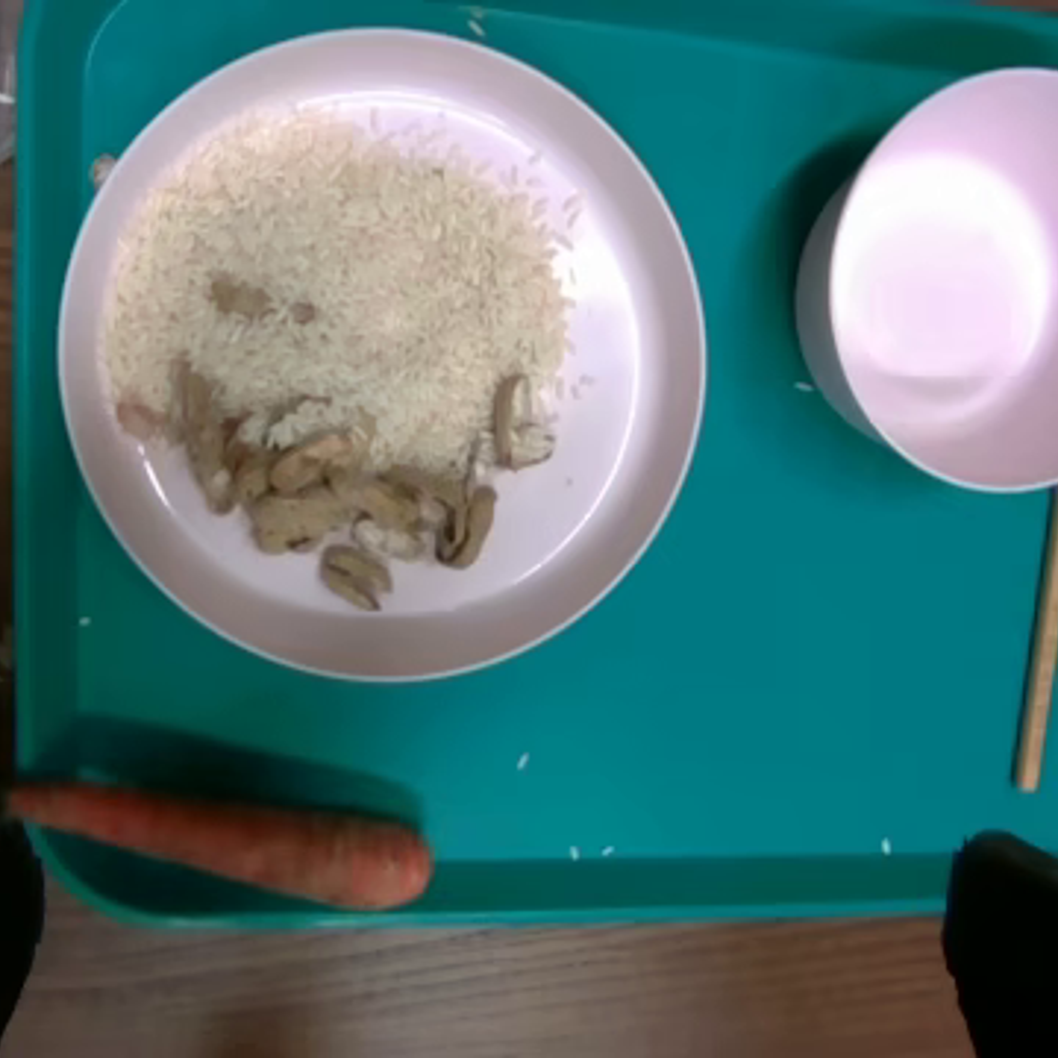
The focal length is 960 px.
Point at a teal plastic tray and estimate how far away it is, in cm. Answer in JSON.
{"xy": [759, 724], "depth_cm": 33.1}
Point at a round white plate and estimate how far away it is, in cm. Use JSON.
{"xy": [398, 77], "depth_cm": 27.1}
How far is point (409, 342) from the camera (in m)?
0.283
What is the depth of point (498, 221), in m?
0.285
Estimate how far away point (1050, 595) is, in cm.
33.9
